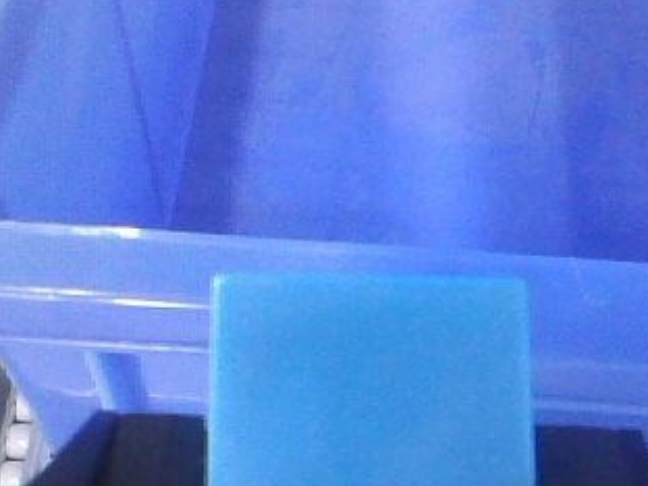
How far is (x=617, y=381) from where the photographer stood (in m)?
0.17

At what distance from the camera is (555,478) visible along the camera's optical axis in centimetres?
10.3

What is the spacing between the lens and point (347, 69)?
44.7cm

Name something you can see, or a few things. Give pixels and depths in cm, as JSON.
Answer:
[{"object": "blue block", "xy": [370, 441], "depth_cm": 10.3}]

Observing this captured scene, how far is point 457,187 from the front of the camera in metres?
0.41

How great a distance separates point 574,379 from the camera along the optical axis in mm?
173

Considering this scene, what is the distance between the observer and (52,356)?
0.21 meters

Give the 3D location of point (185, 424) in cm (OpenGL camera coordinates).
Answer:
(-1.5, -2.0, -11.3)

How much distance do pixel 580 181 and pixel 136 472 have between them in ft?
1.10

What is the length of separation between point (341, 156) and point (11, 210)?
0.21 meters

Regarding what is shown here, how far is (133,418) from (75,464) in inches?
0.54

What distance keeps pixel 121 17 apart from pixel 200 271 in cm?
15.2

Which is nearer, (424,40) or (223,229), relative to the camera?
(223,229)

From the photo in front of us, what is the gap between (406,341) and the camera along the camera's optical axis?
0.339 feet

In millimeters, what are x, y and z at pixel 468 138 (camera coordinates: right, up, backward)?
(60, 43, -425)

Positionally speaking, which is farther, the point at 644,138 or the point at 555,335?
the point at 644,138

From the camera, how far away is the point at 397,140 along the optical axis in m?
0.42

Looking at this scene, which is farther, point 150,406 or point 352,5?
point 352,5
